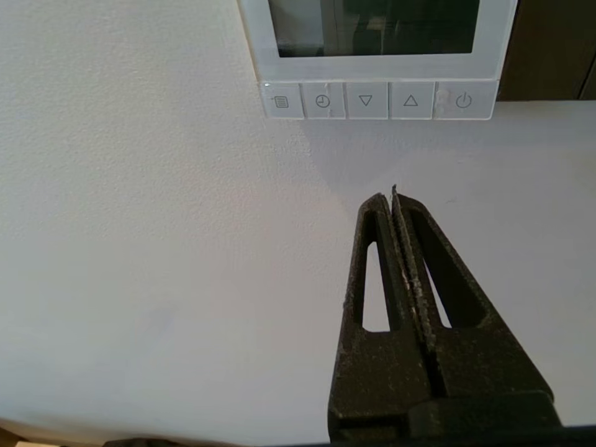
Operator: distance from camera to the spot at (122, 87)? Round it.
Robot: It's roughly 0.18 m from the lens.
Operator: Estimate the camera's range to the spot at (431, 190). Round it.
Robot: 0.19 m from the camera.
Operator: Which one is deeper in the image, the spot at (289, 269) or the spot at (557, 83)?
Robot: The spot at (289, 269) is the more distant one.
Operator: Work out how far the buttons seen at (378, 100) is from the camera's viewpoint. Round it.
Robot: I'd say 0.14 m.
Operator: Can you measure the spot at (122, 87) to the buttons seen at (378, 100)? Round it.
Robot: Straight line: 0.11 m.
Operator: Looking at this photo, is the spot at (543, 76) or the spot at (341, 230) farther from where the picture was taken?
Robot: I'd go with the spot at (341, 230).
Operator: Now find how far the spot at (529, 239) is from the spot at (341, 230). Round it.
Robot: My estimate is 0.10 m.
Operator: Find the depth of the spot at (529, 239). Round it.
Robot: About 0.20 m.
